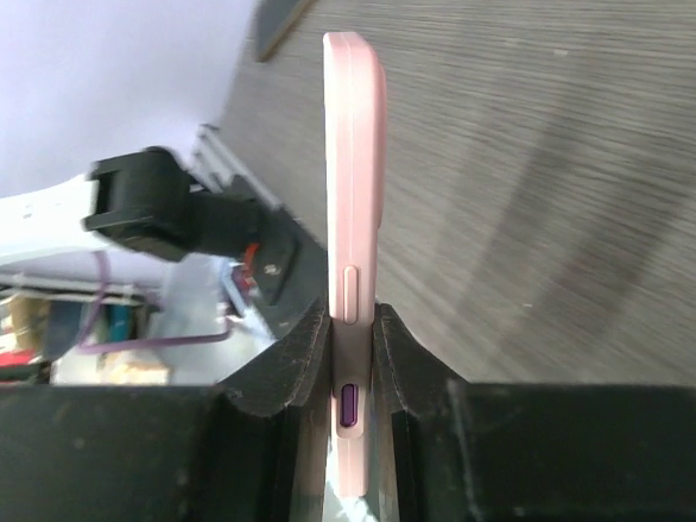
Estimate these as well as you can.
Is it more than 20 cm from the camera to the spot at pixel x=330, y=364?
No.
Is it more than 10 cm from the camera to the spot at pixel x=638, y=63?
Yes.
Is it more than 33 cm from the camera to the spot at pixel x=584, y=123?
No.
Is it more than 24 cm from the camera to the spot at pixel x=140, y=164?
Yes.
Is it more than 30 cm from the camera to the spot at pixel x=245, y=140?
Yes.
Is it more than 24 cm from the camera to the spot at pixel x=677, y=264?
No.
